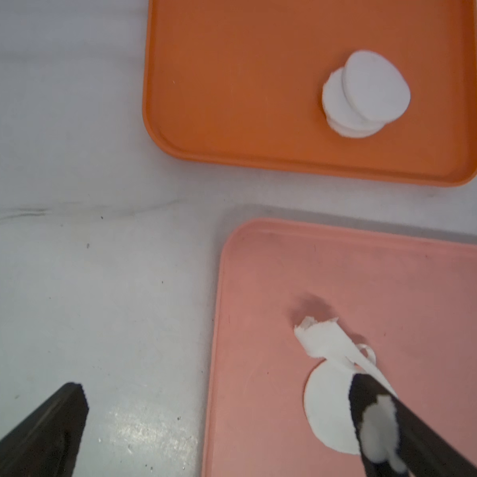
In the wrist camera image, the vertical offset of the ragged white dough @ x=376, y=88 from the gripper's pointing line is 92 mm up.
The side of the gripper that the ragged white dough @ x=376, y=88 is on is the right.
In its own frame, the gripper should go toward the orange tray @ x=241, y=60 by 35 mm to the right and 112 mm up.
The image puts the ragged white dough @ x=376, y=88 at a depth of 227 mm.
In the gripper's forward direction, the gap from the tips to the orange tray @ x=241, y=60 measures 210 mm.
